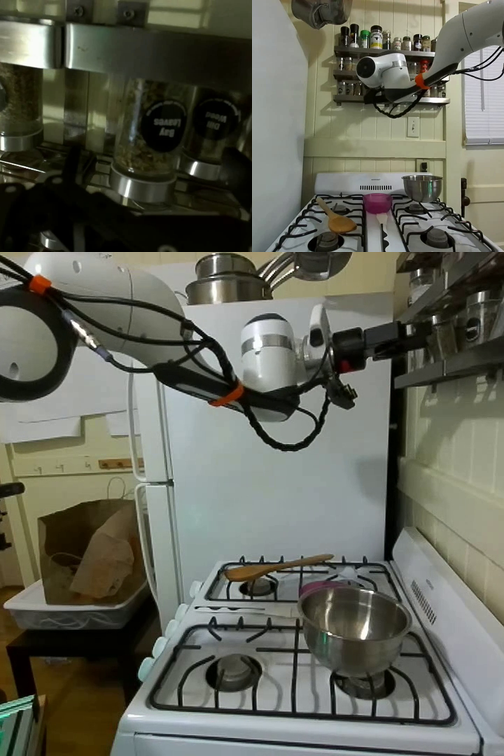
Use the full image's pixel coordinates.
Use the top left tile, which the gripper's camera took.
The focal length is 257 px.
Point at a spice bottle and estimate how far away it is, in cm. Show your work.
Pixel: (153, 136)
Edges: (117, 135), (178, 146)
Span in pixels = sqrt((178 - 117)**2 + (146 - 135)**2) = 62 px
Actual span ~ 3.8 cm
Depth = focal length * actual span / span in pixels = 257 * 3.8 / 62 = 15.8 cm
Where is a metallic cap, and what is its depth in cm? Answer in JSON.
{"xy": [144, 184], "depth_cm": 15.3}
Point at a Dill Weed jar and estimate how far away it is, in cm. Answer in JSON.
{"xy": [212, 122], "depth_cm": 17.2}
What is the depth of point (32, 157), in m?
0.262
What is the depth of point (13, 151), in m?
0.202
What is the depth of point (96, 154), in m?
0.265
